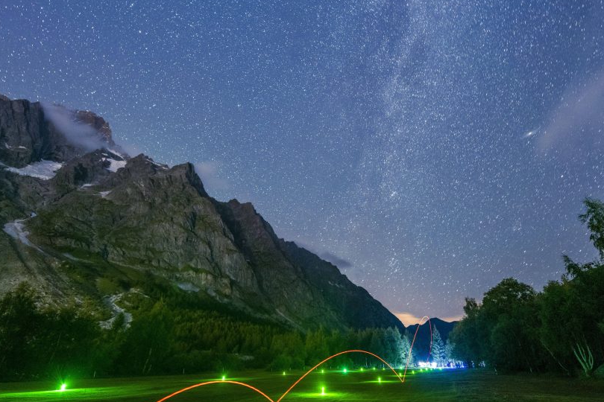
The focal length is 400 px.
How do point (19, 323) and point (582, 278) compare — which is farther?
point (19, 323)

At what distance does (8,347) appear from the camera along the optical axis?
70.3 m

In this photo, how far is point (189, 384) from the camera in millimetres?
58515

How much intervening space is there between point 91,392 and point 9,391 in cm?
1083

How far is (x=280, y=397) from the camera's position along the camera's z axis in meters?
33.2

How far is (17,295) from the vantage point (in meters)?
75.6

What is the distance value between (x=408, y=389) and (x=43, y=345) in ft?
226

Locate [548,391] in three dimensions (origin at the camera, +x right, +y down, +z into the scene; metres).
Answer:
(23.07, 17.88, 36.30)

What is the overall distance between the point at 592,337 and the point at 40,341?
9348 centimetres

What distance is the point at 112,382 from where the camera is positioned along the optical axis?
69801 millimetres

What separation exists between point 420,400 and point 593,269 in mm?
35406

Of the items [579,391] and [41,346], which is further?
[41,346]

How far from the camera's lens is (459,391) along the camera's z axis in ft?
124

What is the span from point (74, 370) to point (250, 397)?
64.0 metres

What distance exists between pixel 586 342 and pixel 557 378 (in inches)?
346

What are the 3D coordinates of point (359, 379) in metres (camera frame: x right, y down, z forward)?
(10.47, 32.44, 71.96)

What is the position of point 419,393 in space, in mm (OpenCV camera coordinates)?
(10894, 17801, 36328)

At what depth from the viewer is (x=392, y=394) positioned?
3438 cm

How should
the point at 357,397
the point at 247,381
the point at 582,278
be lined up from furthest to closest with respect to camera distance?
the point at 247,381, the point at 582,278, the point at 357,397

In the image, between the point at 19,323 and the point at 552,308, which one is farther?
the point at 19,323

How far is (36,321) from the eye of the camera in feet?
251

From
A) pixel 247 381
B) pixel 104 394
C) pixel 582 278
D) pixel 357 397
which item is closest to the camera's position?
pixel 357 397

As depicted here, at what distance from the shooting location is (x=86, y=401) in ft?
104
